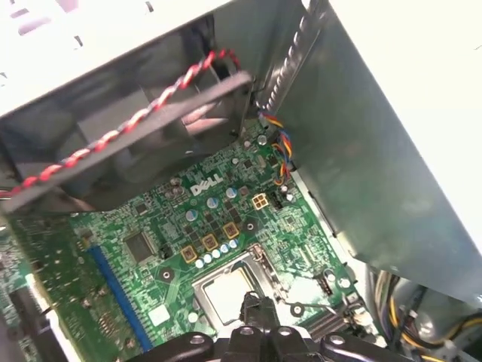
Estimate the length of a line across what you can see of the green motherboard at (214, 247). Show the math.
Actual span ≈ 18.4 cm
Edges: (57, 312), (309, 208)
Span in the image = √((309 - 57)² + (312 - 208)²) = 273 px
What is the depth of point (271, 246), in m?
0.240
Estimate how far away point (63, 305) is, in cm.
16.4
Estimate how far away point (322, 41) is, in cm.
12.2
